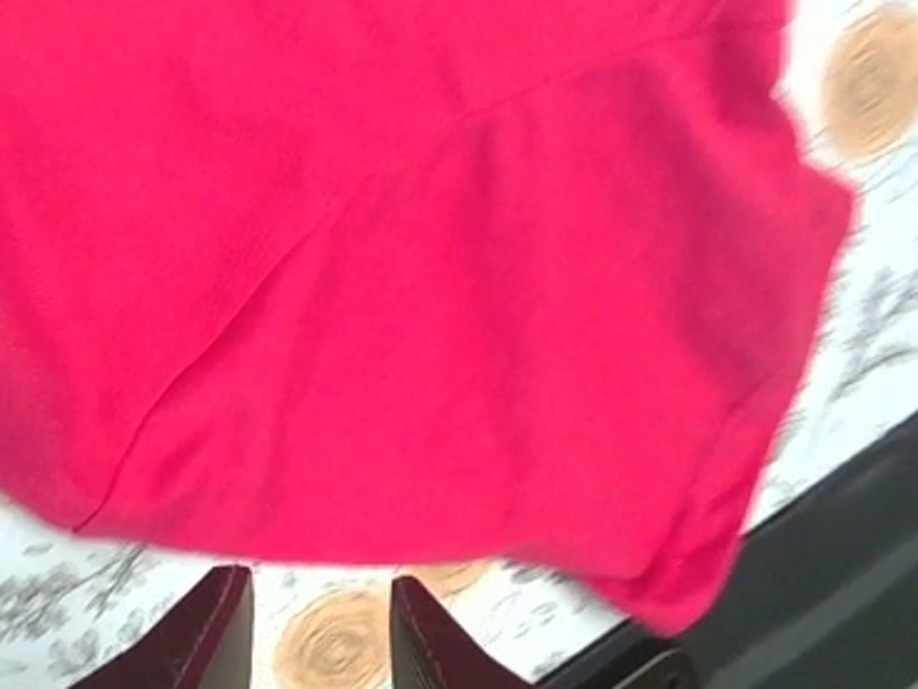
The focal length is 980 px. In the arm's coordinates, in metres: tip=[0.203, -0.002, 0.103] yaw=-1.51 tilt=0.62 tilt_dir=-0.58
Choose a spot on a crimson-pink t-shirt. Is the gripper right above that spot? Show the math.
Crimson-pink t-shirt: at (328, 213)
Where the gripper would land: (176, 424)
Gap right in the picture ≈ 0.039 m
Gap up in the picture ≈ 0.044 m
Picture right, in the arm's axes = (cos(yaw), sin(yaw)) = (cos(-1.51), sin(-1.51)) = (0.061, -0.998)
Picture up, in the arm's axes = (-sin(yaw), cos(yaw)) = (0.998, 0.061)
Move = gap right × picture right + gap up × picture up = 0.039 × (0.061, -0.998) + 0.044 × (0.998, 0.061) = (0.046, -0.036) m
New position = tip + move = (0.203, -0.002) + (0.046, -0.036) = (0.249, -0.038) m
Distance to move = √(0.046² + (-0.036)²) = 0.058 m
Lined up (within 0.02 m)? 0.058 ≥ 0.02, so no
